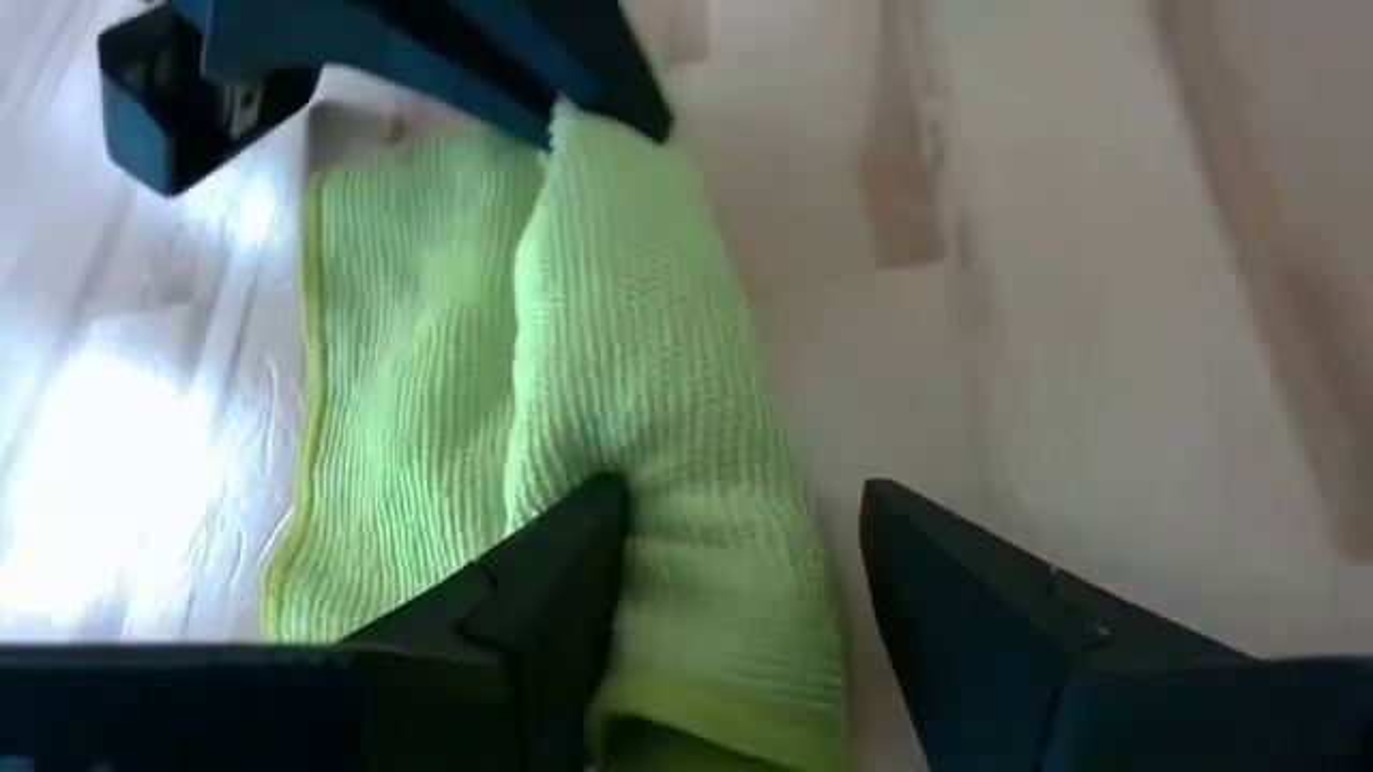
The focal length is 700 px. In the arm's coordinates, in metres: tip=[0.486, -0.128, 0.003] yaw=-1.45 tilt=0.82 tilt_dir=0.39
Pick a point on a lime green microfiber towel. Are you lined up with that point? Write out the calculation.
Lime green microfiber towel: pixel (537, 357)
Going straight down, the gripper lands at: (756, 513)
Error right in the picture ≈ -0.031 m
Error up in the picture ≈ 0.024 m
Picture right, in the arm's axes = (cos(yaw), sin(yaw)) = (cos(-1.45), sin(-1.45)) = (0.121, -0.993)
Picture up, in the arm's axes = (-sin(yaw), cos(yaw)) = (0.993, 0.121)
Move = error right × picture right + error up × picture up = -0.031 × (0.121, -0.993) + 0.024 × (0.993, 0.121) = (0.020, 0.034) m
Target = tip + move = (0.486, -0.128) + (0.020, 0.034) = (0.506, -0.094) m
Length of the move = √(0.020² + 0.034²) = 0.039 m
Lined up (within 0.02 m)? 0.039 ≥ 0.02, so no
